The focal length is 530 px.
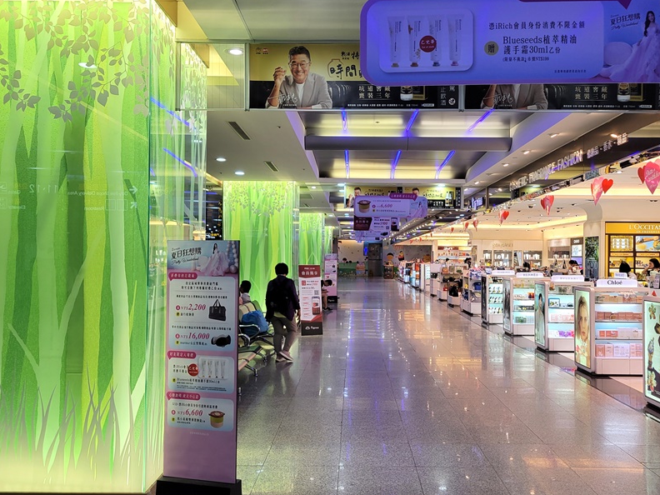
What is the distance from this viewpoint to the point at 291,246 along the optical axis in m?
13.5

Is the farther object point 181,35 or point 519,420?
point 519,420

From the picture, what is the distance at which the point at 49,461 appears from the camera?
11.7 feet

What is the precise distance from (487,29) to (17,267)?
11.0 ft

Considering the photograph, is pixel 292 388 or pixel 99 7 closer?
pixel 99 7

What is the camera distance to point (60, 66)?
12.1 ft

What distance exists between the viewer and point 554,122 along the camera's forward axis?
25.5 ft

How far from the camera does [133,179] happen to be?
141 inches

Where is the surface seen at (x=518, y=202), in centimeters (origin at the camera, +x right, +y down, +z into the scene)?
(484, -114, 1344)

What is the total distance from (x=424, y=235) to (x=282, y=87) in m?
31.7

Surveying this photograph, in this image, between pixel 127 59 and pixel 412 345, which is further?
pixel 412 345

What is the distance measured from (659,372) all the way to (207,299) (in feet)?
16.9

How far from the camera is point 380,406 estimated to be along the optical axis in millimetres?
5918

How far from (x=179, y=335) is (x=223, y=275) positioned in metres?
0.49

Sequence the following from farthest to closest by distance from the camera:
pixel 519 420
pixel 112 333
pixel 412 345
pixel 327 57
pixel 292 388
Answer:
pixel 412 345 → pixel 292 388 → pixel 519 420 → pixel 327 57 → pixel 112 333

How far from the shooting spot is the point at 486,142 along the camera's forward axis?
9.99 meters

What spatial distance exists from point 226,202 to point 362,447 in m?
9.08

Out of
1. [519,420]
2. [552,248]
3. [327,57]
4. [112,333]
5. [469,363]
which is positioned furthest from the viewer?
[552,248]

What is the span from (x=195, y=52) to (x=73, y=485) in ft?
10.8

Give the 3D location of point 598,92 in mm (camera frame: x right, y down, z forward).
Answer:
(2207, -1275, 4294)

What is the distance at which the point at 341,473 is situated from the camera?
13.2 ft

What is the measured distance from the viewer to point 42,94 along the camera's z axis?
3674 mm

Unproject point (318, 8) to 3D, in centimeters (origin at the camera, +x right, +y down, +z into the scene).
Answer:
(-8, -170, 379)
